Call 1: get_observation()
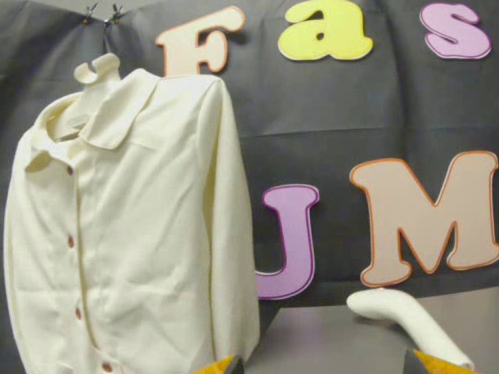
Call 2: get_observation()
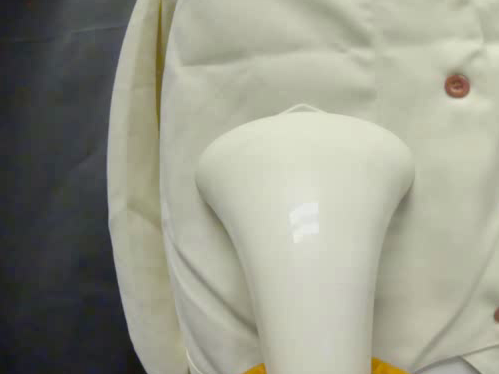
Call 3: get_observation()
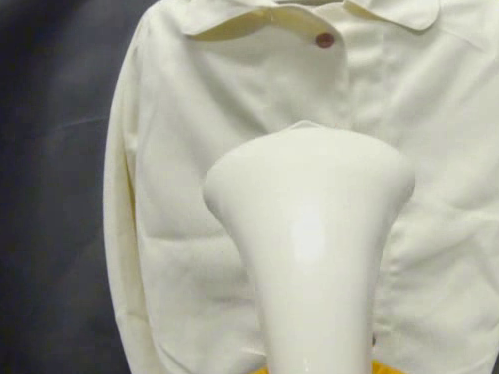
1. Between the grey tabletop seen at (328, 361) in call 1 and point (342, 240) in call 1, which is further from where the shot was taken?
point (342, 240) in call 1
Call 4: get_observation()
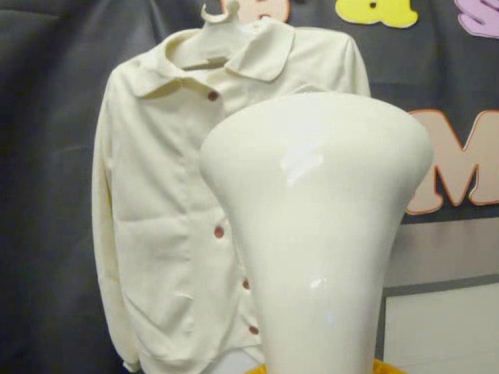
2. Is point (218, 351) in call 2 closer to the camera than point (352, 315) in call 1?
yes
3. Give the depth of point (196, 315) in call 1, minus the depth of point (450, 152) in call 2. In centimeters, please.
16.4 cm
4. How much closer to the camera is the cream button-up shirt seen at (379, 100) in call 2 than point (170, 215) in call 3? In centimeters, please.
11.7 cm
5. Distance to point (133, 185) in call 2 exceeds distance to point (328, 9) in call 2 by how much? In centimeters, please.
4.3 cm
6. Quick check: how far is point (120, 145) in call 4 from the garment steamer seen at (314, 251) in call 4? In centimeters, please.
41.5 cm
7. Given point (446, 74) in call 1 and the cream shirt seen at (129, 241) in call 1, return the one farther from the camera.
point (446, 74) in call 1
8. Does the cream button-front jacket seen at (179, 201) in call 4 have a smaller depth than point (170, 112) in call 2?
no
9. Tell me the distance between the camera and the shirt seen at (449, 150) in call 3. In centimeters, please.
21.8 cm
